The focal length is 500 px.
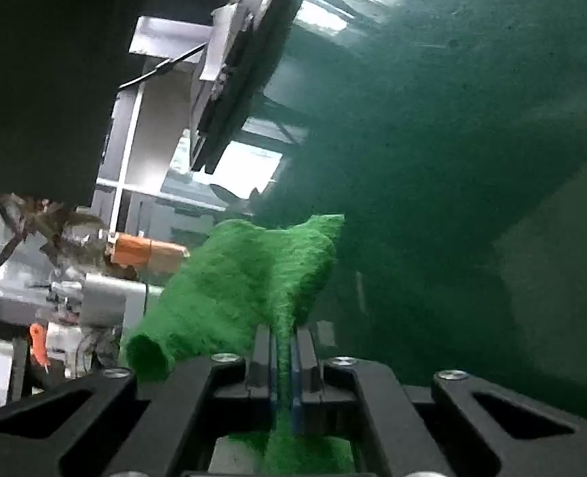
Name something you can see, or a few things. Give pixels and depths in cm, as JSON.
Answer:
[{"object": "green scouring cloth", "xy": [243, 289], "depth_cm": 15.6}]

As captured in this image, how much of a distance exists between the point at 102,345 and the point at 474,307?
2.087ft

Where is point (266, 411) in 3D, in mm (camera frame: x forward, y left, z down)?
(94, 5, 33)

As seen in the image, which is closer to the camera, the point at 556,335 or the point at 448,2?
the point at 556,335

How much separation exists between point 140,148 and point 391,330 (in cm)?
163.7

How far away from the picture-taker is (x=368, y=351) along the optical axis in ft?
0.548

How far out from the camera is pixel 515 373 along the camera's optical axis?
0.108m

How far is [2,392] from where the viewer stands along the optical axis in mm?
903

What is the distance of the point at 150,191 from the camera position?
5.040 feet

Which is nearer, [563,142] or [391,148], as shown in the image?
[563,142]

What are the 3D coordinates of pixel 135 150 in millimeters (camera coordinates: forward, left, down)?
(1630, 532, -296)

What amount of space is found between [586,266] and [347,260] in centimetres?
10.6

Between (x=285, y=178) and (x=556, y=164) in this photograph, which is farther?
(x=285, y=178)

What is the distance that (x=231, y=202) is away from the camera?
36.5 centimetres

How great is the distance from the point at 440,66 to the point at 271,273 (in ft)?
0.290

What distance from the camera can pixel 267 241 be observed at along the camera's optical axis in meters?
0.164

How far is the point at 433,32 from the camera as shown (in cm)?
16.3

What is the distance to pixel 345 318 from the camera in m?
0.186
